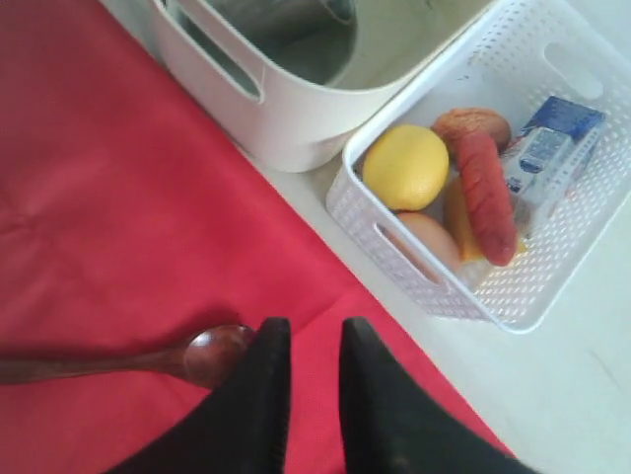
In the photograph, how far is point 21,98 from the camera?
32.2 centimetres

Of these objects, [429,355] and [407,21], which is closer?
[429,355]

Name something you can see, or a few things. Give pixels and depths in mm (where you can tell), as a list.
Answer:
- lemon (404, 166): 320 mm
- sausage (485, 197): 318 mm
- egg (429, 238)
- cloth (119, 197): 321 mm
- small milk carton (547, 148): 346 mm

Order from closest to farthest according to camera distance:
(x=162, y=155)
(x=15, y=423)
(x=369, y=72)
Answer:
(x=15, y=423) < (x=162, y=155) < (x=369, y=72)

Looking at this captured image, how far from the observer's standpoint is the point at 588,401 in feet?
1.184

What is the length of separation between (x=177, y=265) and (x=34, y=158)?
11.4cm

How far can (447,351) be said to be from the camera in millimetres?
348

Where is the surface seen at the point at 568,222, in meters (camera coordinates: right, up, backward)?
(0.174, -0.003, -0.334)

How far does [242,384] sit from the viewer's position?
3.34 inches

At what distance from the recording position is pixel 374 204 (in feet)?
0.899

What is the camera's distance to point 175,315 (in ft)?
1.025

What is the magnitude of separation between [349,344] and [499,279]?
0.273 m

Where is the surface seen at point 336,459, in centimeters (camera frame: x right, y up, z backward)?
(1.5, -15.4, -31.2)

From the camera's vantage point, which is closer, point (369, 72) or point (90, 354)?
point (90, 354)

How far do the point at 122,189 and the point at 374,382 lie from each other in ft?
0.910

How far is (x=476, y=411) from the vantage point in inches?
13.44

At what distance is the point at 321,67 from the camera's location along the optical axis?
35.0 centimetres

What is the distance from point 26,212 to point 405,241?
0.236 m
